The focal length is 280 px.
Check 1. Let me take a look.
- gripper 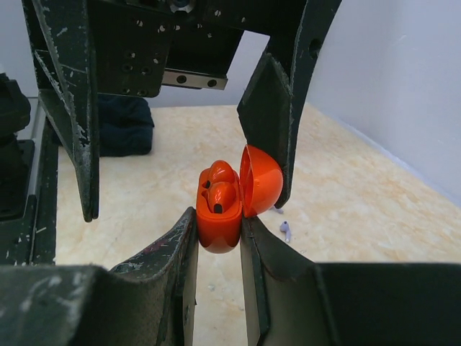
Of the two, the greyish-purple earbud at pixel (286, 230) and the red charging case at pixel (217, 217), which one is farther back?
The greyish-purple earbud.
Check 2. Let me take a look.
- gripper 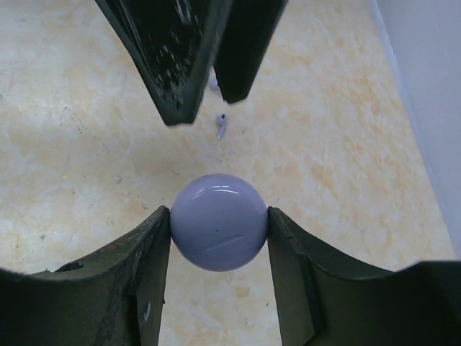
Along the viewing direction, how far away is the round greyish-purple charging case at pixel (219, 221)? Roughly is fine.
5 inches.
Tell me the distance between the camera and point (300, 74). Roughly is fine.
18 inches.
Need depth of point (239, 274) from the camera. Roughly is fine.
14 inches.
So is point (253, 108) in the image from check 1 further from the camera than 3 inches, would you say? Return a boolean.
True
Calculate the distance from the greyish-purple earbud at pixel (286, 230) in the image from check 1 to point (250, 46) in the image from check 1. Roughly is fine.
23 inches.
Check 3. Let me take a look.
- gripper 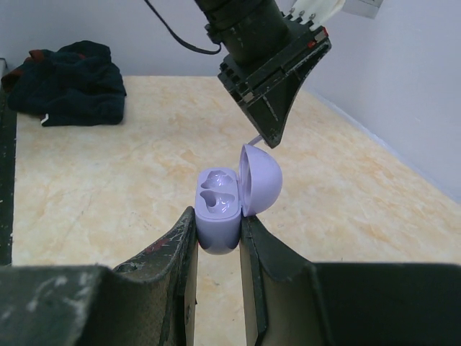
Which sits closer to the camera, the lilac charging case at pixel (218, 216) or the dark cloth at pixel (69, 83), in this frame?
The lilac charging case.
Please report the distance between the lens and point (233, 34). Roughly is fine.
9 inches.
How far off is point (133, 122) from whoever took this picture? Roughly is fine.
20 inches.
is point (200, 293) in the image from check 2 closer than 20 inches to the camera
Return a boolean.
True
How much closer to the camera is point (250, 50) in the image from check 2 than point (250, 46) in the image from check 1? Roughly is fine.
25 inches.
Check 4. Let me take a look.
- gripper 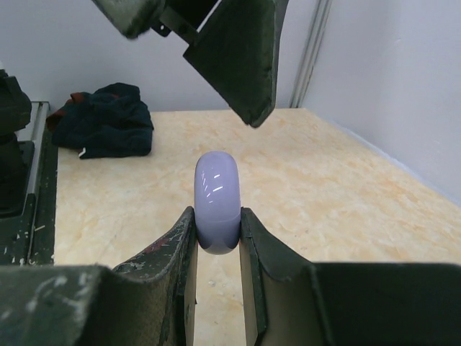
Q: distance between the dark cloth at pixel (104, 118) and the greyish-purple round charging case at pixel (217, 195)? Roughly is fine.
19 inches.
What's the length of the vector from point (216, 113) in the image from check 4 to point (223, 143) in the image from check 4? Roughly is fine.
7 inches.
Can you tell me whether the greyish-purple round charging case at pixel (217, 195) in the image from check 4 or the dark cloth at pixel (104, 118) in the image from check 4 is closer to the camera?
The greyish-purple round charging case.
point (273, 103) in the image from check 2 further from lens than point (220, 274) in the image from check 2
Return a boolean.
True
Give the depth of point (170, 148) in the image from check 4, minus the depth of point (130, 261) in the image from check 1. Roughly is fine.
19 inches.
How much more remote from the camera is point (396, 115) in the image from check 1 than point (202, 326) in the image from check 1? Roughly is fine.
15 inches.
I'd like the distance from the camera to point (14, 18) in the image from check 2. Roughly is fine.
12 inches.
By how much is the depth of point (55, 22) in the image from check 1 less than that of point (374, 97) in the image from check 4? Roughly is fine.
25 inches.
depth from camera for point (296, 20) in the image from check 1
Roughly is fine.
5 inches.
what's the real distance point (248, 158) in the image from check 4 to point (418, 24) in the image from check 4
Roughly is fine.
18 inches.
